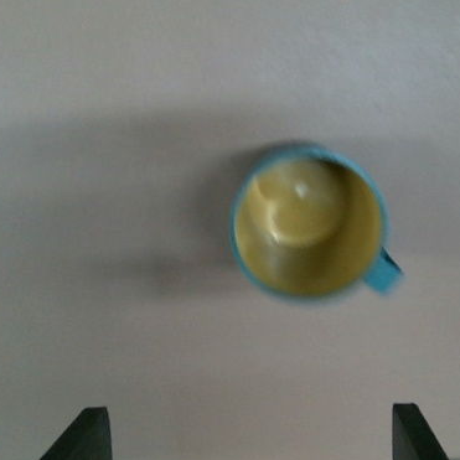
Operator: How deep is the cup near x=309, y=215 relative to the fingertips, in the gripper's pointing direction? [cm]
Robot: Approx. 17.6 cm
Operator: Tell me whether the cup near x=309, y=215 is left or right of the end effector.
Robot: Right
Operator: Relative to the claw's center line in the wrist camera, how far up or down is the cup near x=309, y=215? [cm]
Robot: Up: 5.6 cm
